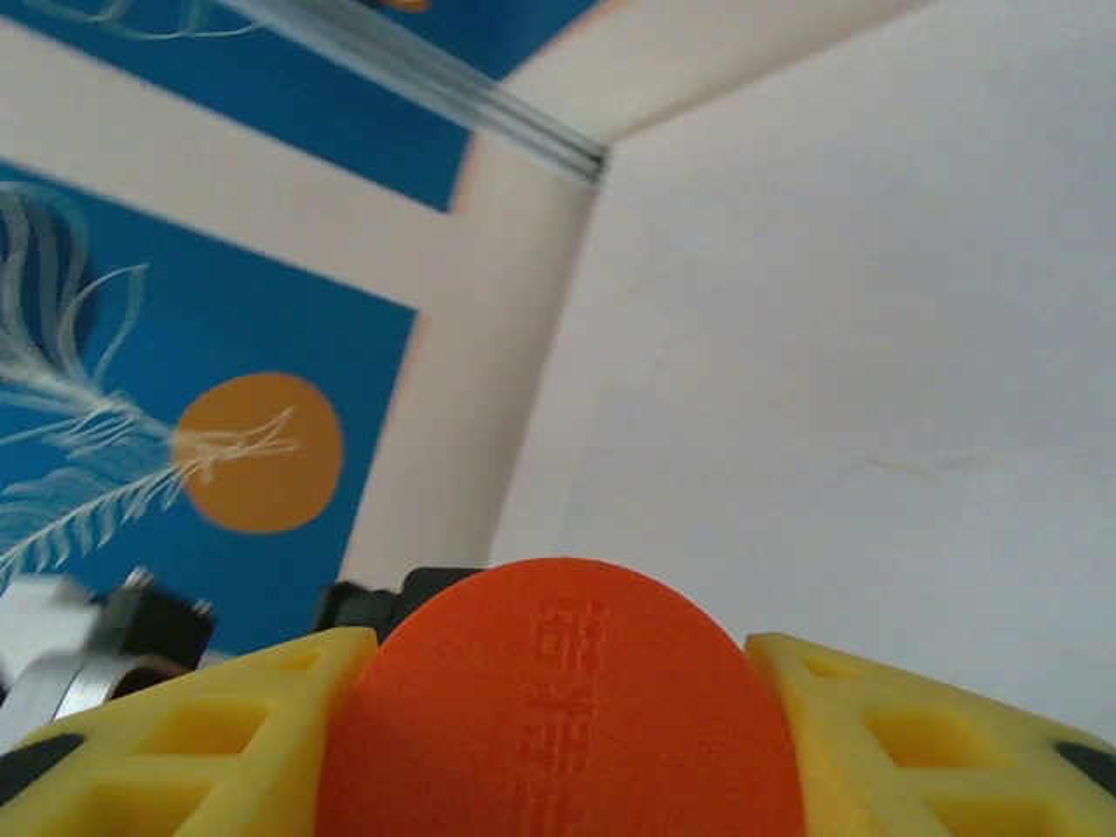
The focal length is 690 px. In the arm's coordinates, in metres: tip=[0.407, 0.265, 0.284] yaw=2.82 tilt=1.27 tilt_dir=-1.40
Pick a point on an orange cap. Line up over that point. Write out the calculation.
Orange cap: at (555, 698)
Where the gripper would land: right of the picture
Offset right in the picture: about 0.016 m, after correcting for the viewing angle (in raw pixels, the point is left of the landing spot)
Offset up in the picture: about -0.008 m
Picture right, in the arm's axes = (cos(yaw), sin(yaw)) = (cos(2.82), sin(2.82)) = (-0.949, 0.316)
Picture up, in the arm's axes = (-sin(yaw), cos(yaw)) = (-0.316, -0.949)
Move = offset right * picture right + offset up * picture up = 0.016 * (-0.949, 0.316) + (-0.008) * (-0.316, -0.949) = (-0.013, 0.013) m
Target = tip + move = (0.407, 0.265) + (-0.013, 0.013) = (0.394, 0.278) m
Length of the move = sqrt((-0.013)^2 + 0.013^2) = 0.018 m
Lined up before the move (within 0.02 m)? 0.018 < 0.02, so yes
